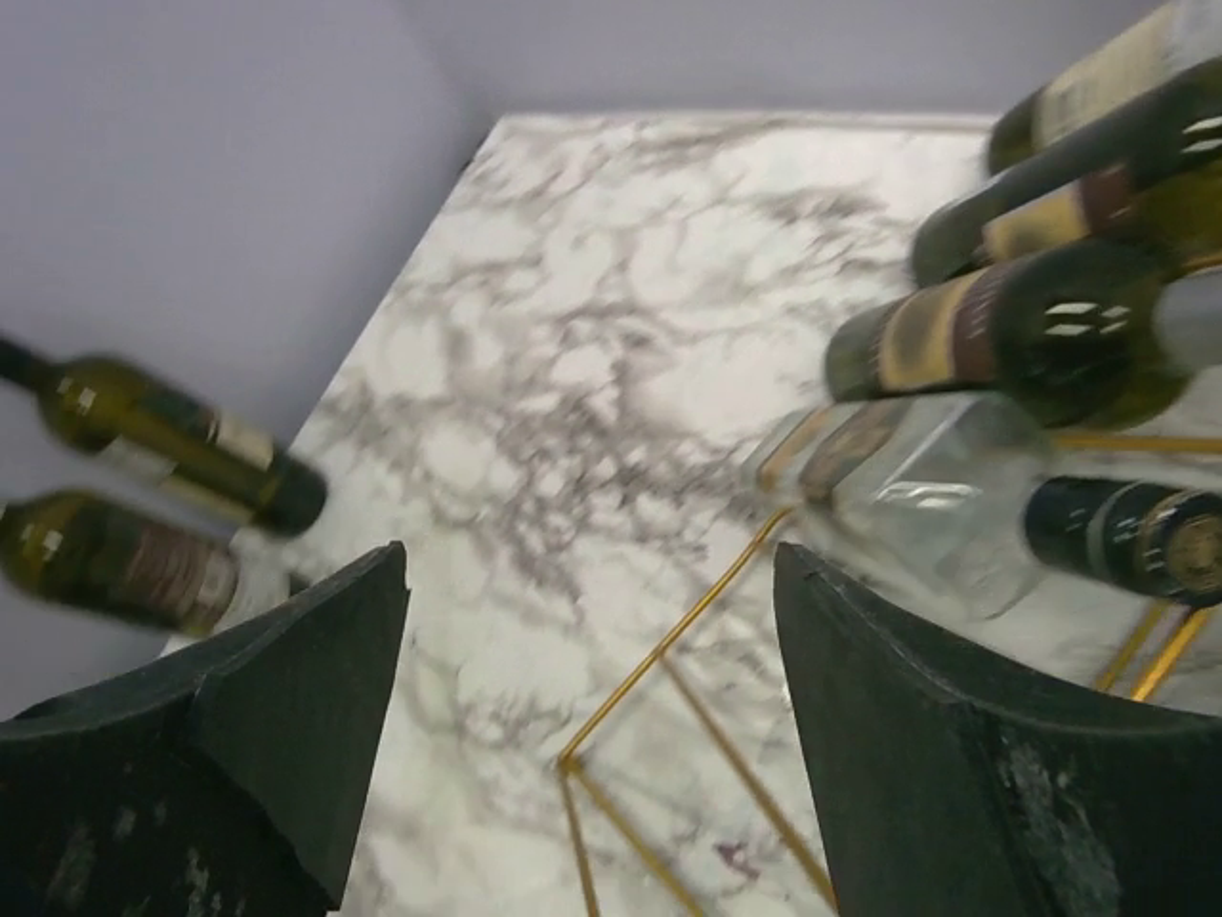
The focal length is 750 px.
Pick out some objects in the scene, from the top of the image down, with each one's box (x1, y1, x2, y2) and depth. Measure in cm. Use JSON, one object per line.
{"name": "green wine bottle", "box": [987, 0, 1222, 174], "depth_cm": 32.4}
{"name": "green wine bottle", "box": [911, 59, 1222, 287], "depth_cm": 28.5}
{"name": "green wine bottle", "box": [825, 239, 1222, 430], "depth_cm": 25.5}
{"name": "green wine bottle", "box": [0, 338, 327, 535], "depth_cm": 48.8}
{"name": "clear glass bottle", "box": [743, 392, 1222, 619], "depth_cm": 24.5}
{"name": "green wine bottle", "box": [0, 489, 306, 636], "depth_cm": 43.7}

